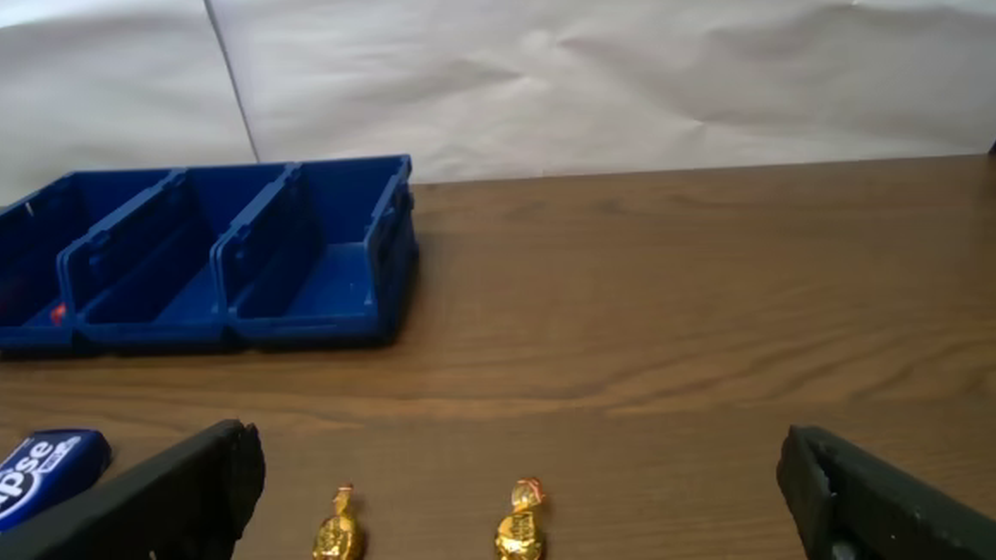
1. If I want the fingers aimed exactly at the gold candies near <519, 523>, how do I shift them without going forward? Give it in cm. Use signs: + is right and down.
(-0.5, 15.3)
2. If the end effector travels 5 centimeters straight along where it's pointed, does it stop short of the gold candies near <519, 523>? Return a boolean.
True
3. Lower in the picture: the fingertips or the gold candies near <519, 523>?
The gold candies near <519, 523>
